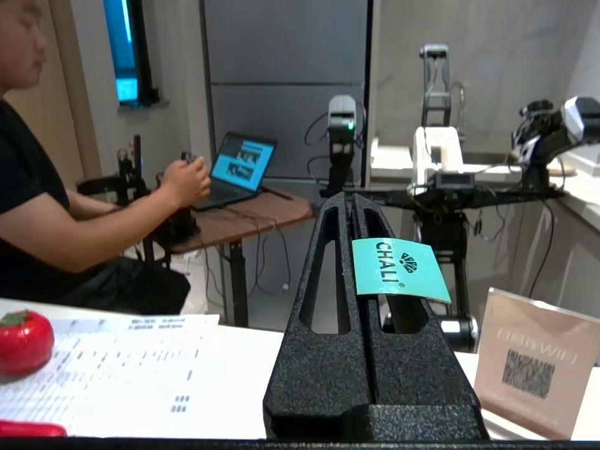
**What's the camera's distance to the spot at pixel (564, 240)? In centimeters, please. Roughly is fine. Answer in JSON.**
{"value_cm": 128}

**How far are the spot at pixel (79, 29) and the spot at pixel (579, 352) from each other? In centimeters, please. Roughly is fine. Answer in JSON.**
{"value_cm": 257}

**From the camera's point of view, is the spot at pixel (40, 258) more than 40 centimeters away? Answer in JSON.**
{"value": true}

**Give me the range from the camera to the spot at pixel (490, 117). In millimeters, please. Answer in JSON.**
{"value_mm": 1954}

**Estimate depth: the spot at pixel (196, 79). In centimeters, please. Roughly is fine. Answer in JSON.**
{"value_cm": 159}

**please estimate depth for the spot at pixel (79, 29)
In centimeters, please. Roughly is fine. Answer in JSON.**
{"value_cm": 217}

